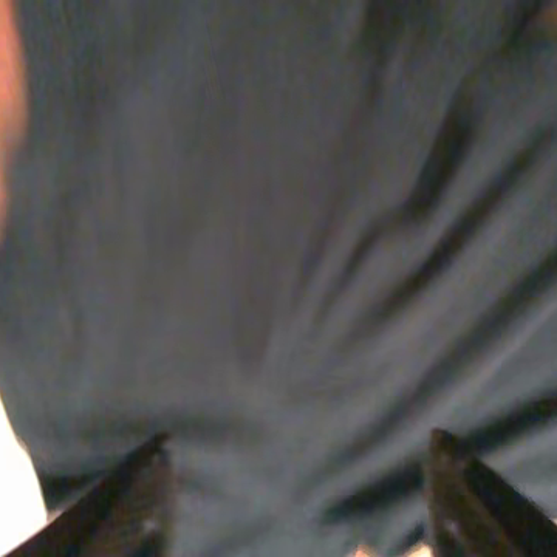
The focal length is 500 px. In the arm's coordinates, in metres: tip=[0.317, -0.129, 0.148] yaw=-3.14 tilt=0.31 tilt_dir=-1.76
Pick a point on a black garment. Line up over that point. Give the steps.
Black garment: pixel (393, 218)
Spot straight below the gripper: (282, 299)
Gap right in the image ≈ 0.055 m
Gap up in the image ≈ 0.041 m
Image right, in the arm's axes = (cos(yaw), sin(yaw)) = (cos(-3.14), sin(-3.14)) = (-1.000, -0.002)
Image up, in the arm's axes = (-sin(yaw), cos(yaw)) = (0.002, -1.000)
Move = gap right × image right + gap up × image up = 0.055 × (-1.000, -0.002) + 0.041 × (0.002, -1.000) = (-0.055, -0.041) m
Target = tip + move = (0.317, -0.129) + (-0.055, -0.041) = (0.262, -0.170) m
Length of the move = √((-0.055)² + (-0.041)²) = 0.069 m
Already lined up (within 0.02 m)? 0.069 ≥ 0.02, so no
